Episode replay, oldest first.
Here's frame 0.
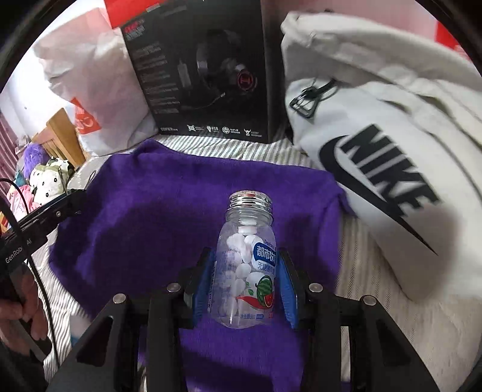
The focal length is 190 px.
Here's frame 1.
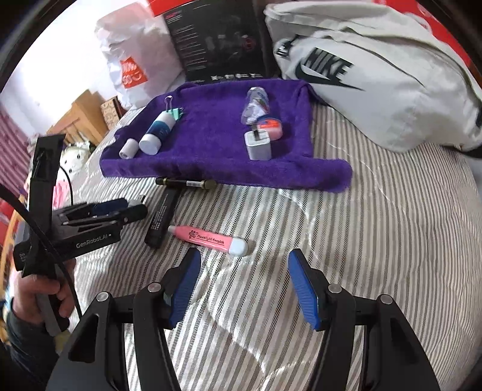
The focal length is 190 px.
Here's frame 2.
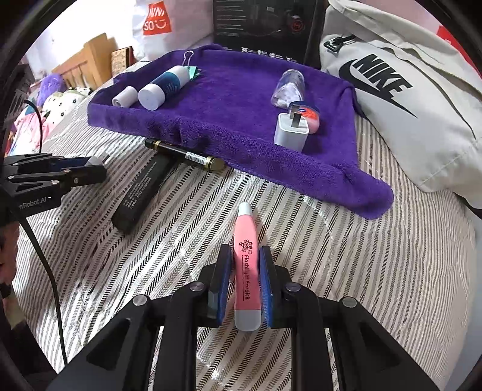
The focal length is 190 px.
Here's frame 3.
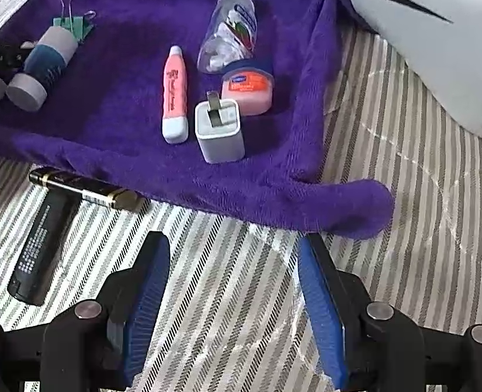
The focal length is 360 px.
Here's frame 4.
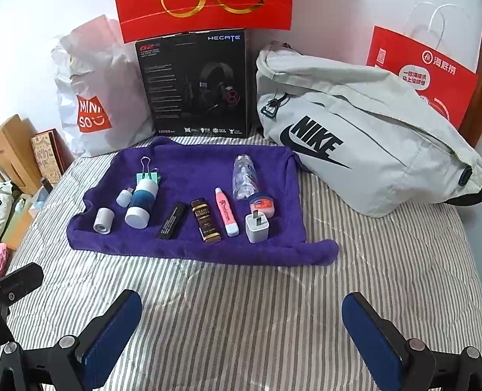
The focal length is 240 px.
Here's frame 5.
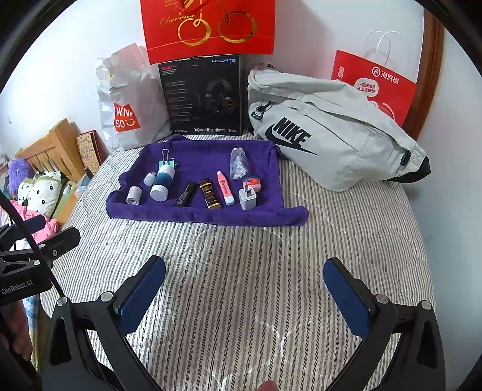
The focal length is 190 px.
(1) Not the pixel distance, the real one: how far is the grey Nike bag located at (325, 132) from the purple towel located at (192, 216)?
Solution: 28.5 cm
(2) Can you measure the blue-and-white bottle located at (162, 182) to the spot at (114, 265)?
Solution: 19.0 cm
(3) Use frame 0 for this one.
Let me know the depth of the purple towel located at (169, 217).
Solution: 19.9 cm
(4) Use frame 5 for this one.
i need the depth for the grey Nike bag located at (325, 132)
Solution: 30.6 cm
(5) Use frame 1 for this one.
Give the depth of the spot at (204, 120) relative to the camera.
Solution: 29.0 cm
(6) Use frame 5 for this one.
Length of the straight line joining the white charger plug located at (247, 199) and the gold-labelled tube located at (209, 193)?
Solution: 7.8 cm
